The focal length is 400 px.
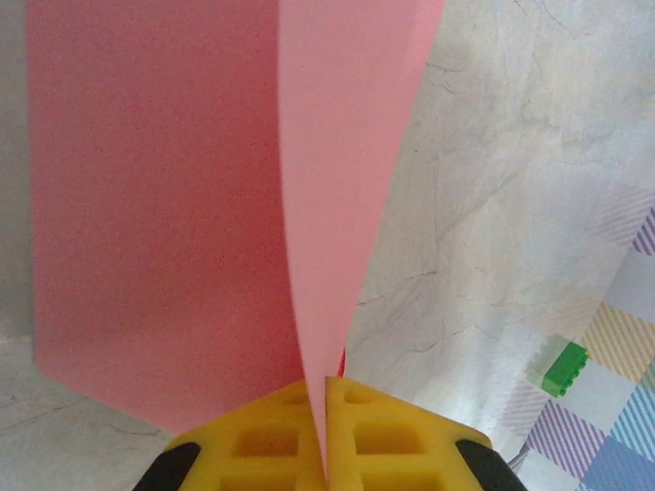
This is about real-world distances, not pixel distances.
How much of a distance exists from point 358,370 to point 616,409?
1.960 feet

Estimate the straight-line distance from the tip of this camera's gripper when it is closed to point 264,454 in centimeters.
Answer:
2.5

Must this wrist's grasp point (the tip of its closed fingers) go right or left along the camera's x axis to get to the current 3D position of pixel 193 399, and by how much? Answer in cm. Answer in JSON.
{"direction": "left", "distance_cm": 3.7}

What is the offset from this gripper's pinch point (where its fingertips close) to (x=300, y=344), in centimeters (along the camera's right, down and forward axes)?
(-0.8, -0.3, 4.1)

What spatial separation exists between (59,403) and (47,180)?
0.054 meters

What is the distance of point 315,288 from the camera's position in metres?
0.132

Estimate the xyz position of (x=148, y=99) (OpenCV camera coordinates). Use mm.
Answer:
(-33, -28, 77)

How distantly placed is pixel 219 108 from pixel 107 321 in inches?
2.10

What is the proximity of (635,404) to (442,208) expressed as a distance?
1.973 ft

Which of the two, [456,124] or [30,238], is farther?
[456,124]

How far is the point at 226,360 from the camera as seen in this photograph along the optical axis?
0.379 feet

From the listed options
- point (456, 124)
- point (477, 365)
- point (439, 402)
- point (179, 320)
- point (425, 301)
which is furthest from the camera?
point (477, 365)

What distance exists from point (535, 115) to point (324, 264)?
0.138m

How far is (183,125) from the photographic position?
0.271 feet

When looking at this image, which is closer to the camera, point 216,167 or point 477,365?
point 216,167

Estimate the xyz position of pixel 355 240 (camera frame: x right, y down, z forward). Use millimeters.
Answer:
(12, -2, 138)

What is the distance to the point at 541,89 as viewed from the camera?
186 millimetres

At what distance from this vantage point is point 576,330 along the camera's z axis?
504 mm

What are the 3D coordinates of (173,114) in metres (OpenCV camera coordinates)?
(-0.030, -0.027, 0.081)

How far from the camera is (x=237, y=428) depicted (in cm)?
6.8

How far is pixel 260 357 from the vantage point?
0.124m

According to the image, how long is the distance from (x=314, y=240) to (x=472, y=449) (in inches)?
2.94

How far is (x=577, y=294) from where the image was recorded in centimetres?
41.7

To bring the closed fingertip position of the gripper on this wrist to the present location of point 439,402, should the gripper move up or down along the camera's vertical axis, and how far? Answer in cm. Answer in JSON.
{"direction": "down", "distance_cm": 6.9}

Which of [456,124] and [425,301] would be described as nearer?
[456,124]

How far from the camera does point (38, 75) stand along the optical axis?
0.067 metres

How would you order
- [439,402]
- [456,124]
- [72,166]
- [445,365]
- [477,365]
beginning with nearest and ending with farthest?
[72,166] < [456,124] < [445,365] < [439,402] < [477,365]
